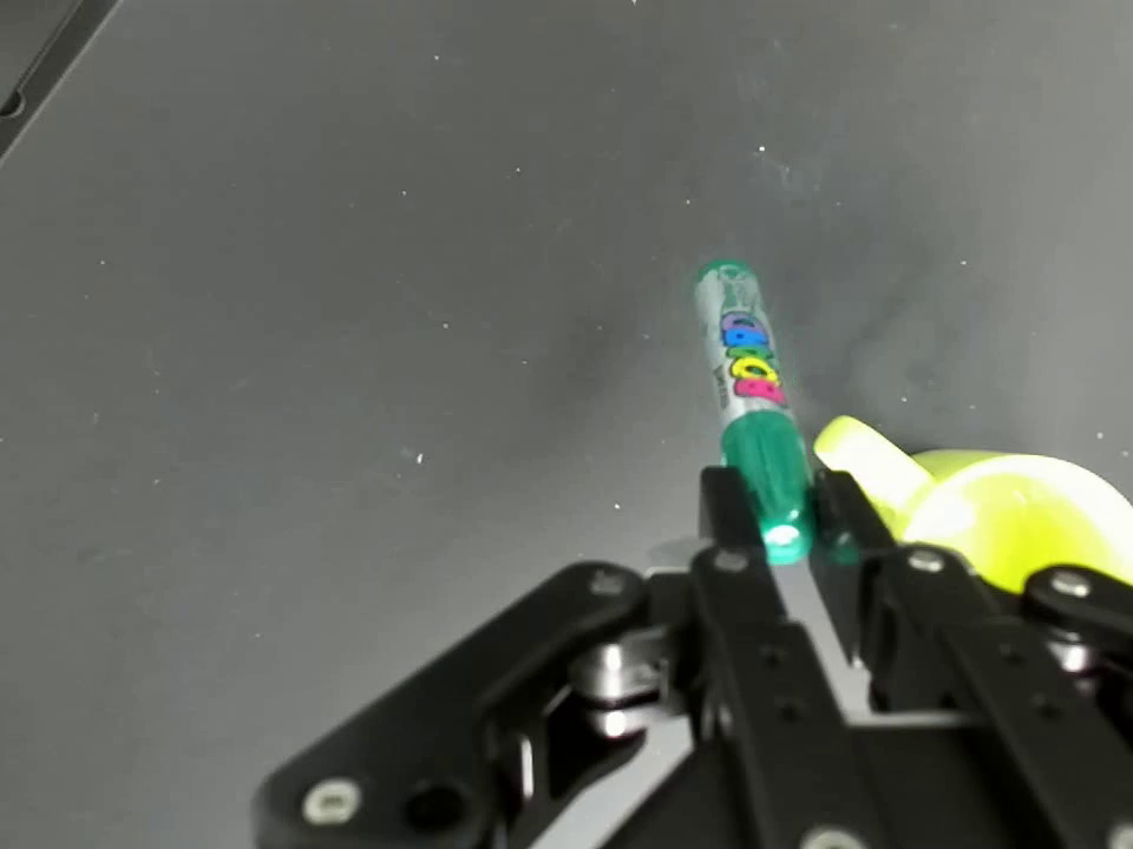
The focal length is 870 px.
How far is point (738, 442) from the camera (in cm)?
17.9
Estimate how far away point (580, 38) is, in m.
0.399
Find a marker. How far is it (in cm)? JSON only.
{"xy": [761, 438], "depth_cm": 17.8}
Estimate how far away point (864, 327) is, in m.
0.388
